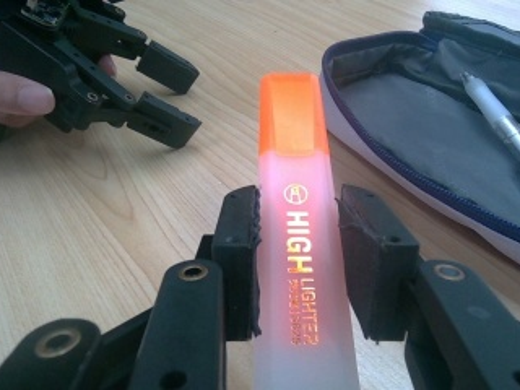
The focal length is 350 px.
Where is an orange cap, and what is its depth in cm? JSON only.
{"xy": [291, 135], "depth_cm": 11.3}
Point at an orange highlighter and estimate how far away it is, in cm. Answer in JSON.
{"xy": [304, 355], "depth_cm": 7.7}
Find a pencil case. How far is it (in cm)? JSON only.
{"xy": [402, 114], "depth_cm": 23.5}
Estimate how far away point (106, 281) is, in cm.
17.1
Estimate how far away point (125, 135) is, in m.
0.24
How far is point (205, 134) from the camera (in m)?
0.24
